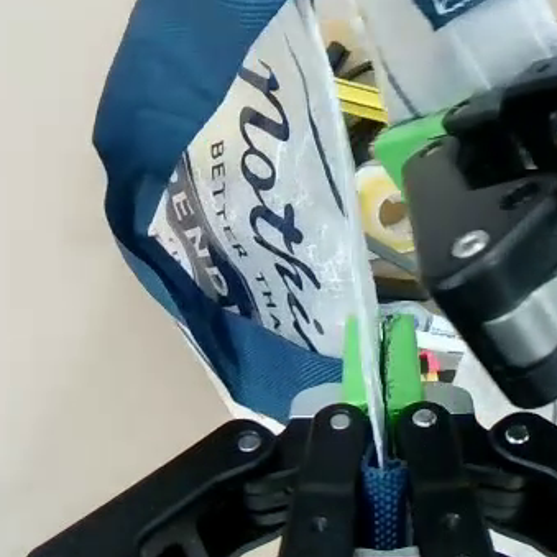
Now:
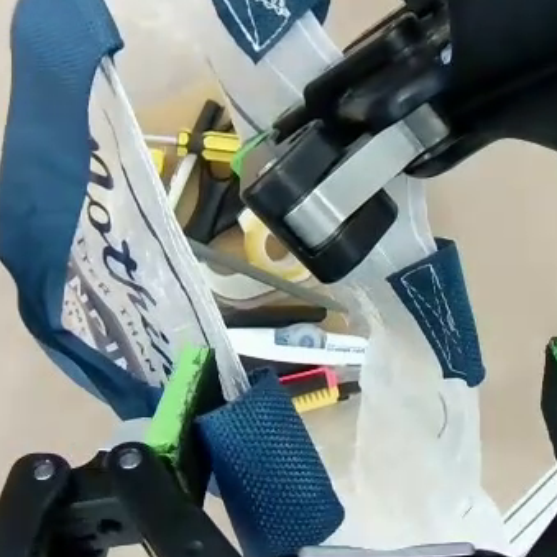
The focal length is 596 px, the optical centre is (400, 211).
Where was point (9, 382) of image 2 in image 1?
[78, 317]
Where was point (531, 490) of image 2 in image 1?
out of view
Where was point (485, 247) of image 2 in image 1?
out of view
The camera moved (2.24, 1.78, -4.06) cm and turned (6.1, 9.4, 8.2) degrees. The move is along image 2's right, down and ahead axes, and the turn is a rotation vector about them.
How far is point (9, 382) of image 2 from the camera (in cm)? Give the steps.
In image 1: (78, 317)
Lens distortion: too large to triangulate
Estimated depth ≈ 33.2 cm
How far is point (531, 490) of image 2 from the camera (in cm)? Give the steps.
In image 1: out of view, so can't triangulate
Estimated depth ≈ 47.9 cm
